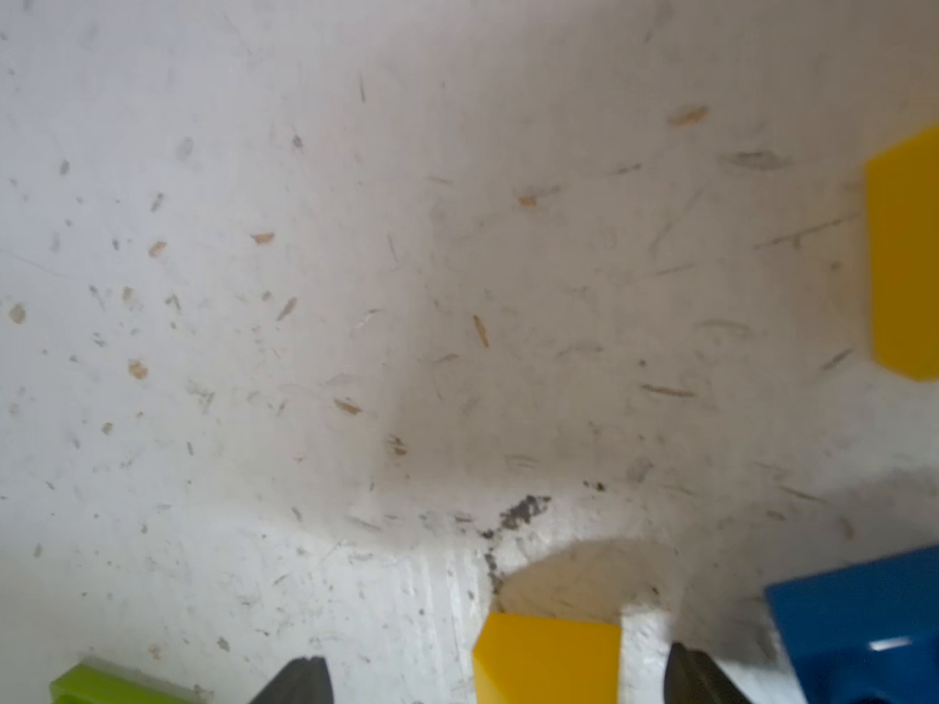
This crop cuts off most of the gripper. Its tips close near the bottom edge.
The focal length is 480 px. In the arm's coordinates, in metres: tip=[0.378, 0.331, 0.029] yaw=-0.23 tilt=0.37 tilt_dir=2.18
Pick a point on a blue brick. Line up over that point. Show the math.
Blue brick: at (924, 678)
Spot straight below the gripper: (497, 673)
Error right in the image ≈ 0.070 m
Error up in the image ≈ 0.017 m
Image right, in the arm's axes = (cos(yaw), sin(yaw)) = (cos(-0.23), sin(-0.23)) = (0.974, -0.228)
Image up, in the arm's axes = (-sin(yaw), cos(yaw)) = (0.228, 0.974)
Move = error right × image right + error up × image up = 0.070 × (0.974, -0.228) + 0.017 × (0.228, 0.974) = (0.072, 0.001) m
New position = tip + move = (0.378, 0.331) + (0.072, 0.001) = (0.450, 0.332) m
Distance to move = √(0.072² + 0.001²) = 0.072 m
Lined up already (within 0.02 m)? 0.072 ≥ 0.02, so no
